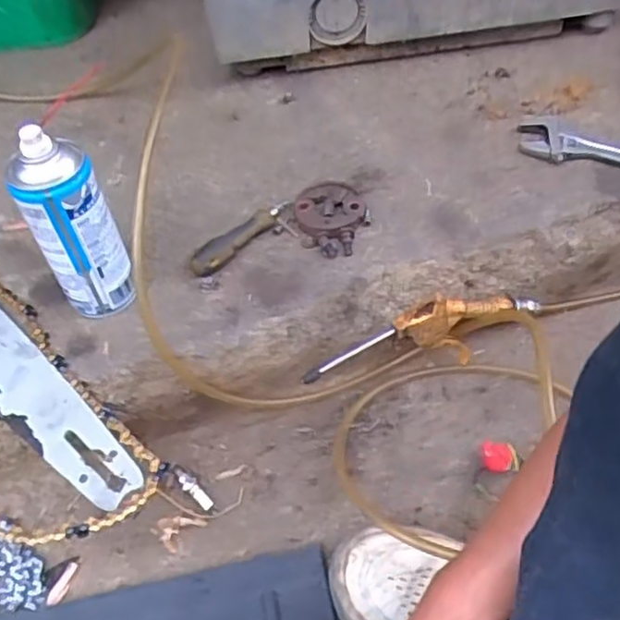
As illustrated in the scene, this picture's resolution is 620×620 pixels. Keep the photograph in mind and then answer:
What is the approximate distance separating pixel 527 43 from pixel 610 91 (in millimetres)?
132

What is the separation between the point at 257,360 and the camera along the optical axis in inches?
24.35

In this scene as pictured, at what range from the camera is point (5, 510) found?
623 mm

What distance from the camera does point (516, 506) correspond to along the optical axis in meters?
0.382

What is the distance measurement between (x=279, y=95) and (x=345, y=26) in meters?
0.118

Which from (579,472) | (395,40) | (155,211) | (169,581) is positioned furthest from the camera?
(395,40)

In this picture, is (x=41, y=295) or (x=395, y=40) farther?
(x=395, y=40)

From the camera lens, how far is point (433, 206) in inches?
26.99

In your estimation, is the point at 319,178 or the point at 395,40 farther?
the point at 395,40

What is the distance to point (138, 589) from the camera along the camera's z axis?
0.578 metres

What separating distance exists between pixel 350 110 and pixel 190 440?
1.426 ft

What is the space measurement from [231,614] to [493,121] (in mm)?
590

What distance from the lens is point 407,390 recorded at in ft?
2.258

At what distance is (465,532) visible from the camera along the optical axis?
24.08 inches

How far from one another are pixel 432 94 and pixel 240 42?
24.8 centimetres

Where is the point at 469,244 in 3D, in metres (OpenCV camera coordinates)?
(0.158, -0.065, 0.646)

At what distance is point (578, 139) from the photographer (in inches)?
28.10

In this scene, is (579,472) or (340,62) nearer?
(579,472)

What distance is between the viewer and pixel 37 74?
2.899ft

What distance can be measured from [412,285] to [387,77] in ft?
1.120

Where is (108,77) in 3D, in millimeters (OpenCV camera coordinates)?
(-273, -316, 886)

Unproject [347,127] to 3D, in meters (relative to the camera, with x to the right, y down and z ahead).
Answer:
(0.046, -0.220, 0.787)

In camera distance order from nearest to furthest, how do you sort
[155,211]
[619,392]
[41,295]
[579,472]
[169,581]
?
[619,392] → [579,472] → [169,581] → [41,295] → [155,211]
